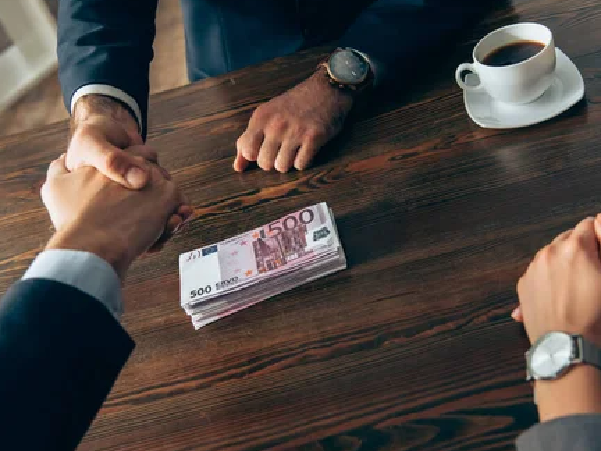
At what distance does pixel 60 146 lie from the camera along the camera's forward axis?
4.63ft

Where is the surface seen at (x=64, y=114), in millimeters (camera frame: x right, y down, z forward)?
(-1051, -493, 3281)

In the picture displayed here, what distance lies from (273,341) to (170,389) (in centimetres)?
15

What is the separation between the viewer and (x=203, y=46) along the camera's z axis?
5.50 ft

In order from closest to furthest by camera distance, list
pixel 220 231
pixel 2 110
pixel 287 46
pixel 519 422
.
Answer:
pixel 519 422
pixel 220 231
pixel 287 46
pixel 2 110

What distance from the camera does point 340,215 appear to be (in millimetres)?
1073

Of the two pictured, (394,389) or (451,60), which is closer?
(394,389)

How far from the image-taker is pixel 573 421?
72 centimetres

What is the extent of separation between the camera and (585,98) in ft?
3.57

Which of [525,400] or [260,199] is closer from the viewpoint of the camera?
[525,400]

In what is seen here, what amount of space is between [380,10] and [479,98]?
302 millimetres

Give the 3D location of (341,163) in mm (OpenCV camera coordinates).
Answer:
(67, -100, 1161)

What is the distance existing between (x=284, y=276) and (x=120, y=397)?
0.90ft

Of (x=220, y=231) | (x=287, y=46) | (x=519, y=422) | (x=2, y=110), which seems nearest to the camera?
(x=519, y=422)

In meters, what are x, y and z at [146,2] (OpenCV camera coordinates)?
(-0.31, -0.45, 1.48)

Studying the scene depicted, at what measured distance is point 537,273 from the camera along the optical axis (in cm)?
84

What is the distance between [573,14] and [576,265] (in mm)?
601

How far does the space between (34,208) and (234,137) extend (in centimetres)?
38

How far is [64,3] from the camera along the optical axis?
145 cm

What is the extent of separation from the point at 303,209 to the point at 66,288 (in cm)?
36

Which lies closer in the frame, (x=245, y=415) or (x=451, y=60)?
(x=245, y=415)

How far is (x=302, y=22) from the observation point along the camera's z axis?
1.52 meters
